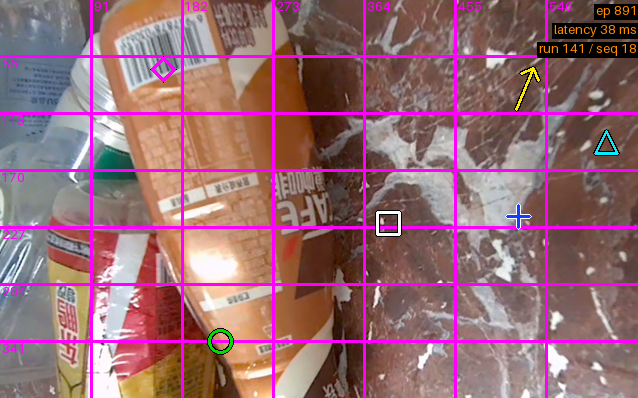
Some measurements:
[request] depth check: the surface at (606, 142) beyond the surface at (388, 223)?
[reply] No
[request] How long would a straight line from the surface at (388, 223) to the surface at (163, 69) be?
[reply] Looks like 3.3 inches.
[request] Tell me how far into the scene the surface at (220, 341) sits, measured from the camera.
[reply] Somewhere near 6.8 inches.
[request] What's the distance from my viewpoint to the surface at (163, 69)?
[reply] Somewhere near 6.4 inches.
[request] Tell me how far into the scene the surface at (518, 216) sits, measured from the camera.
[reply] 6.1 inches from the camera.
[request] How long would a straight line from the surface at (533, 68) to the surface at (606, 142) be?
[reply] Around 1.2 inches.
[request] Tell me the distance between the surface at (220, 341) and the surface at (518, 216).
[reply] ~4.0 inches
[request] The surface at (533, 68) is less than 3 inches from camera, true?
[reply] No
